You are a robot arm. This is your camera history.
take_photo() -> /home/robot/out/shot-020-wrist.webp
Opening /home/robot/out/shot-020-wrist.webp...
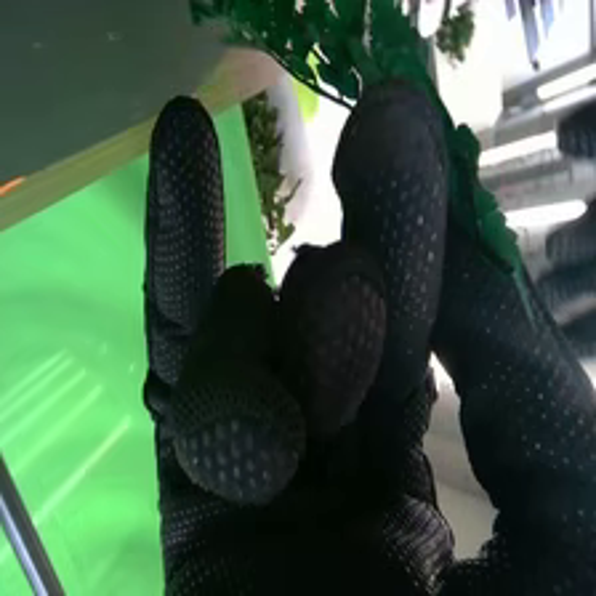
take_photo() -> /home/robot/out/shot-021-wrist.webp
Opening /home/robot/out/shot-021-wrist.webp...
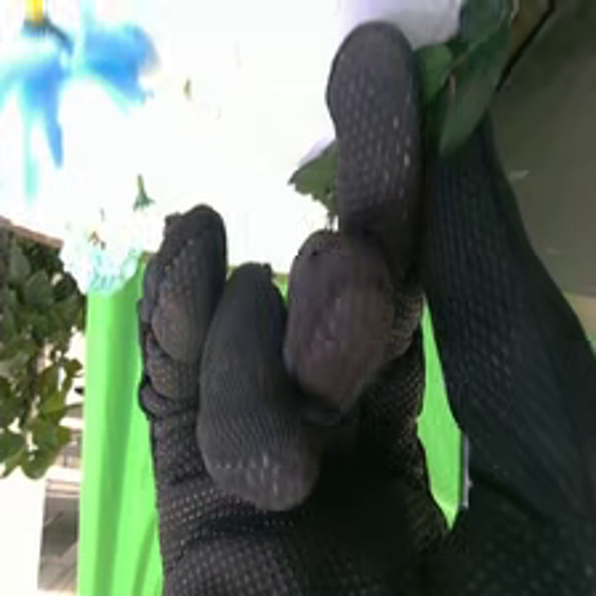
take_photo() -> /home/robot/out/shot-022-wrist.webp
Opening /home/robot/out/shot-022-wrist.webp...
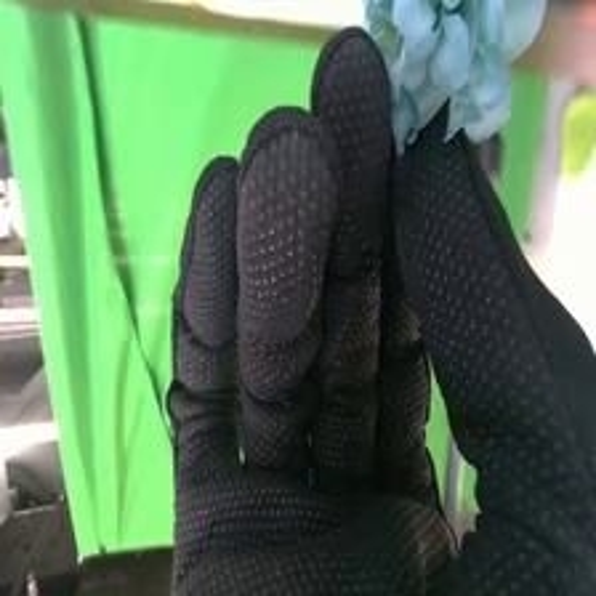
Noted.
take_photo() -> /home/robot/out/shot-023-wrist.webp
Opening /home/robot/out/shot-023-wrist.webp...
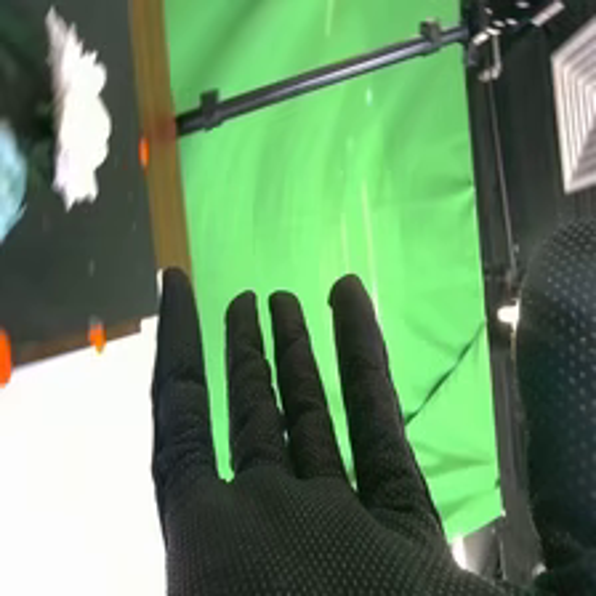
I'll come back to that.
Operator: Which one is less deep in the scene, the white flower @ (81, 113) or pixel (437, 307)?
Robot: Closer: the white flower @ (81, 113)
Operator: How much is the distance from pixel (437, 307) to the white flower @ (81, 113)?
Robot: Roughly 125.3 centimetres.
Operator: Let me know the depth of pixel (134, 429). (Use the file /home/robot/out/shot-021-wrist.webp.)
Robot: About 116.2 centimetres.
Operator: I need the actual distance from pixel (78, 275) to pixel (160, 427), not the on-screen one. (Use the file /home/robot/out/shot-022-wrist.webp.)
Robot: approx 41.4 centimetres
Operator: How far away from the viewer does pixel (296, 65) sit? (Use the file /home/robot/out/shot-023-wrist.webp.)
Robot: Somewhere near 128.3 centimetres.
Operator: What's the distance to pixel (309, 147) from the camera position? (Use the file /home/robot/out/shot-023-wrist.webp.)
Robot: Close to 128.8 centimetres.
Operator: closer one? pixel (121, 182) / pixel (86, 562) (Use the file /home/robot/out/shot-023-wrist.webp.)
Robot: Pixel (86, 562) is closer to the camera.
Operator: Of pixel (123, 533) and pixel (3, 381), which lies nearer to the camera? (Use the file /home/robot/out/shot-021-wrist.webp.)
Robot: The closer one is pixel (123, 533).
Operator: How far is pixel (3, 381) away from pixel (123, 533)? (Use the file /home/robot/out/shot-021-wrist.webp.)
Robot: Close to 185.4 centimetres.
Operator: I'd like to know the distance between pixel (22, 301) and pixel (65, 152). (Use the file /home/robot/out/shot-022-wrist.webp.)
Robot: 261.7 centimetres
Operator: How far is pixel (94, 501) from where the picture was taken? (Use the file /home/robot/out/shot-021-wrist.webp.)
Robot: Its depth is about 112.8 centimetres.
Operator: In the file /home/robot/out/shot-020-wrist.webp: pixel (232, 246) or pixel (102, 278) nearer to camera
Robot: Pixel (102, 278) is closest.
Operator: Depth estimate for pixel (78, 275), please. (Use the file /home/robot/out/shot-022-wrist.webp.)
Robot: About 104.7 centimetres from the camera.
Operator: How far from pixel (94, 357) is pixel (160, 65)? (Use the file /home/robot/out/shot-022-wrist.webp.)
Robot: Around 62.5 centimetres.
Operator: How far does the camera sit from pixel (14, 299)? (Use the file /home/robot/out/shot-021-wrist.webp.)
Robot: Roughly 220.6 centimetres from the viewpoint.
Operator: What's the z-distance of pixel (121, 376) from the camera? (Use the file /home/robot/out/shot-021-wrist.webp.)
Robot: Around 116.8 centimetres.
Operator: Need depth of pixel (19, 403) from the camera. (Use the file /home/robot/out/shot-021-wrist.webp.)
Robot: 229.3 centimetres, roughly.
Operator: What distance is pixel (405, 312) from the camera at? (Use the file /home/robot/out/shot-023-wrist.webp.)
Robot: Its depth is about 123.6 centimetres.
